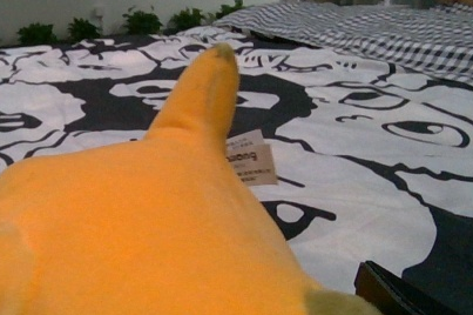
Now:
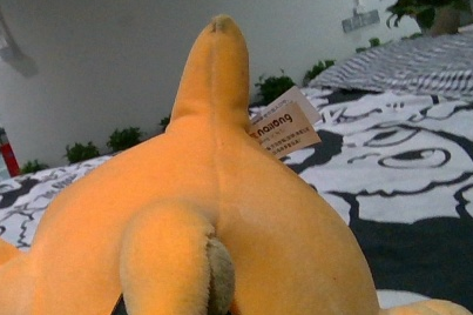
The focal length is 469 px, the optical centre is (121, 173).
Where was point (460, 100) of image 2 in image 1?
[425, 74]
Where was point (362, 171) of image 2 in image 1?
[369, 135]
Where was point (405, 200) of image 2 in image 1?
[469, 188]
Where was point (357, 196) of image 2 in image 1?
[396, 171]
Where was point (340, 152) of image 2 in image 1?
[316, 105]
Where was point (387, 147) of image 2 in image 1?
[378, 111]
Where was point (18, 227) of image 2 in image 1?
out of view
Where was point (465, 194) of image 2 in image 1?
out of view
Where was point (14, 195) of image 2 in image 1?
out of view
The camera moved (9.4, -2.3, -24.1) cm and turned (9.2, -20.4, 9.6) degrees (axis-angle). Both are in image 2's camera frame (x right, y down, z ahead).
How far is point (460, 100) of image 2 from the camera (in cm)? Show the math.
In image 1: (425, 74)
Lens distortion: small
Without the rotation = (425, 74) rotated by (-9.2, 20.4, -9.6) degrees = (703, 46)
Disparity in x = 703 - 460 = 243 px
Pixels from centre = 703 - 121 = 582 px
Depth = (focal length × move right - pixels from centre × move ahead) / disparity = (469 × 9.4 - 582 × (-24.1)) / 243 = (4408.6 - (-14026.2)) / 243 = 18434.8 / 243 = 75.9 cm
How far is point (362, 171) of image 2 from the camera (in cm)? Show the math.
In image 1: (369, 135)
Lens distortion: small
Without the rotation = (369, 135) rotated by (-9.2, 20.4, -9.6) degrees = (634, 140)
Disparity in x = 634 - 362 = 272 px
Pixels from centre = 634 - 121 = 513 px
Depth = (focal length × move right - pixels from centre × move ahead) / disparity = (469 × 9.4 - 513 × (-24.1)) / 272 = (4408.6 - (-12363.3)) / 272 = 16771.9 / 272 = 61.7 cm
